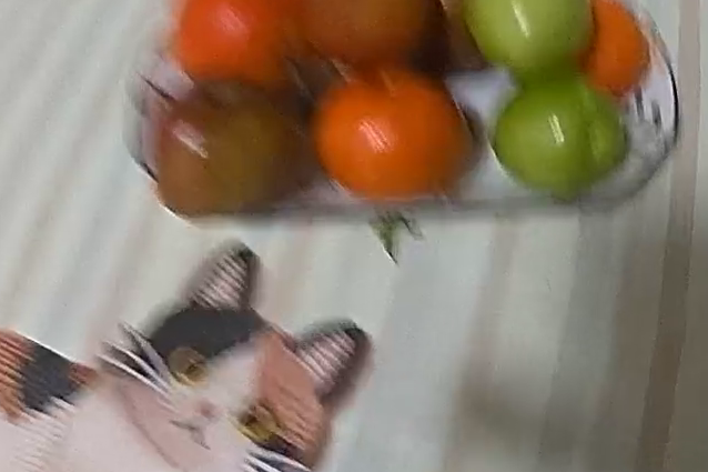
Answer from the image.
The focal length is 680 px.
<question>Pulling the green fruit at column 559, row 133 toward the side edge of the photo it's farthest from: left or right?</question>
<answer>Left.</answer>
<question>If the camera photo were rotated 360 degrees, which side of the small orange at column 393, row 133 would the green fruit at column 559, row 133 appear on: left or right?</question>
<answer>Right.</answer>
